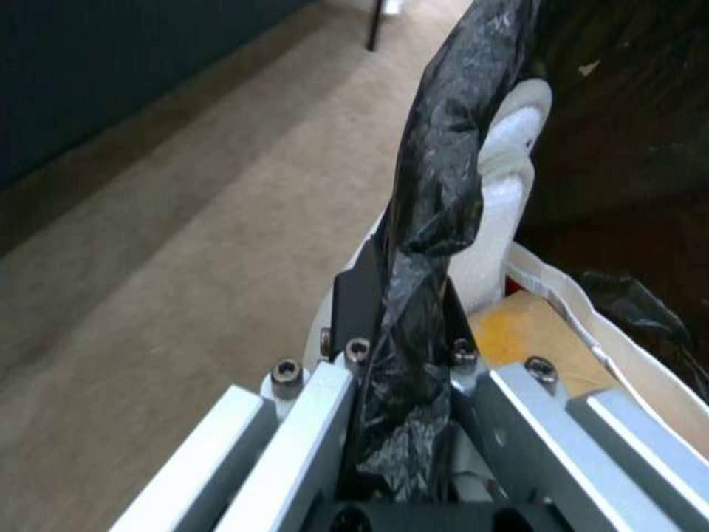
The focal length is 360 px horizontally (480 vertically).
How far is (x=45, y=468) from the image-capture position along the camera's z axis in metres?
0.362

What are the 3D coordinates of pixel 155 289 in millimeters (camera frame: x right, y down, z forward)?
(-255, 25, 470)

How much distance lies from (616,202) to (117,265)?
0.527 meters

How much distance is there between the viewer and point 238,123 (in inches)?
25.10

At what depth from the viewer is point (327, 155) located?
2.139 feet

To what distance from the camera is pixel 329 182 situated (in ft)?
2.046

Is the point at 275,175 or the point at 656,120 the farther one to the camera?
the point at 275,175

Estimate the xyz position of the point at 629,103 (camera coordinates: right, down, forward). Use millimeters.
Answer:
(128, -55, 165)

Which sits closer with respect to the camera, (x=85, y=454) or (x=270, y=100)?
(x=85, y=454)

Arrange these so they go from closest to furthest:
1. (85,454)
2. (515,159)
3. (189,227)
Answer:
(515,159) → (85,454) → (189,227)

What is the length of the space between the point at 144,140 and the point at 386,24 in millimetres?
612

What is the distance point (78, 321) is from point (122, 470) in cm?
15.0

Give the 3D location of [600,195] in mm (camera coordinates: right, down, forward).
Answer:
(138, -28, 199)

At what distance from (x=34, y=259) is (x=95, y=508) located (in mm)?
253

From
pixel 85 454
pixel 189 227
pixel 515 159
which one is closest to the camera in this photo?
pixel 515 159

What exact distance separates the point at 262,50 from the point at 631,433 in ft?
2.629

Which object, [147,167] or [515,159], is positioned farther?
[147,167]

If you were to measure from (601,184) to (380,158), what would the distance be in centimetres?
50.6

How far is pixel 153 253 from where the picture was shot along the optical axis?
1.611ft

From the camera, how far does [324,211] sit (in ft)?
1.948

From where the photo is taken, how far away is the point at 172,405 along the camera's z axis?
1.359 ft

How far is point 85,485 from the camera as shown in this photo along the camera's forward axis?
0.363 metres

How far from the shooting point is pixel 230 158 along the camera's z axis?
0.599m
